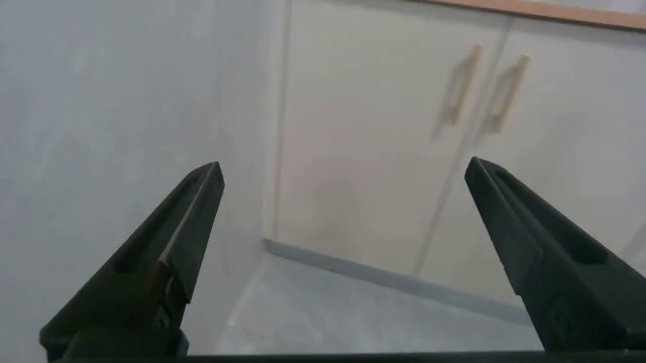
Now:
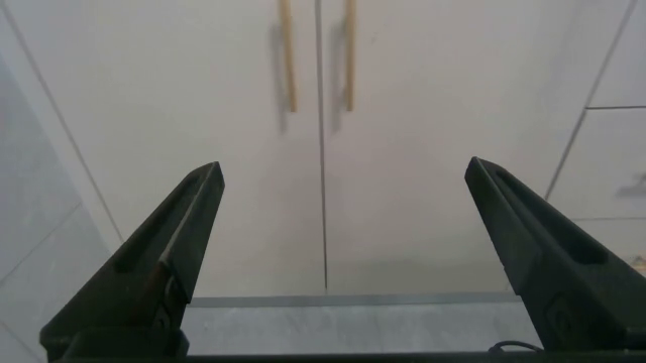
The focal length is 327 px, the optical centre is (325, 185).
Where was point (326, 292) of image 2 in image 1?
[415, 275]
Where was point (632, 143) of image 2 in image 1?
out of view
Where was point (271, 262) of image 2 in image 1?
[383, 235]
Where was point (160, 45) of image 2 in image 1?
[378, 60]
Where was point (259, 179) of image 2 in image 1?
[404, 167]
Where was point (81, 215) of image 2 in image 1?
[265, 161]
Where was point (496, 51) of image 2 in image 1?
[620, 114]
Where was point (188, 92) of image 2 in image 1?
[381, 94]
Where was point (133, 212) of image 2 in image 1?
[300, 169]
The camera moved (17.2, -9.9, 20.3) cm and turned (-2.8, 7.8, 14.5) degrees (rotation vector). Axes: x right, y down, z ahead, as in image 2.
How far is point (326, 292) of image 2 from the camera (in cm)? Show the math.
In image 1: (415, 275)
Lens distortion: small
Without the rotation = (415, 275) rotated by (2.8, -7.8, -14.5) degrees = (385, 237)
Parallax in x = 385 − 326 = 59 px
Pixels from centre = 385 − 325 = 60 px
Depth = (focal length × move right − pixels from centre × move ahead) / parallax = (327 × 17.2 − 60 × 20.3) / 59 = (5624.4 − 1218) / 59 = 4406.4 / 59 = 74.7 cm
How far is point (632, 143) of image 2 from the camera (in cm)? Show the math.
In image 1: out of view, so can't triangulate
Depth by eye ≈ 54.3 cm
